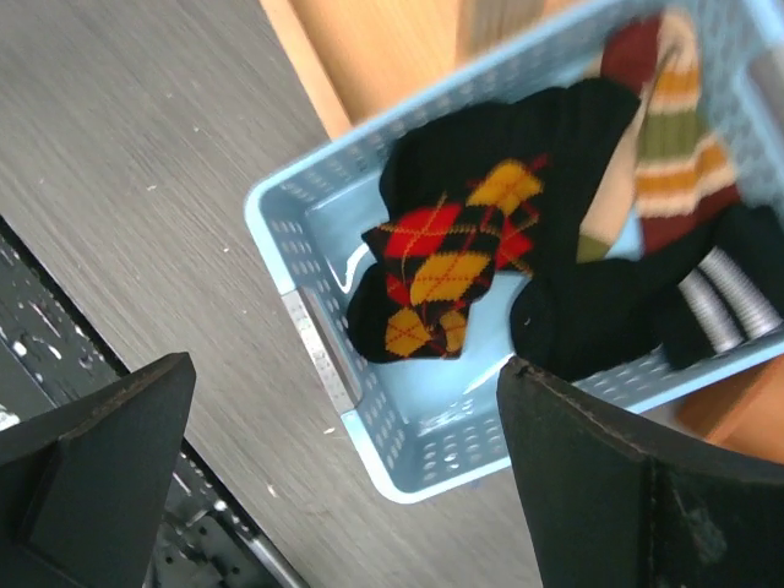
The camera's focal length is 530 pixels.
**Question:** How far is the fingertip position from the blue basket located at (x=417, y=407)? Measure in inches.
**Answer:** 9.9 inches.

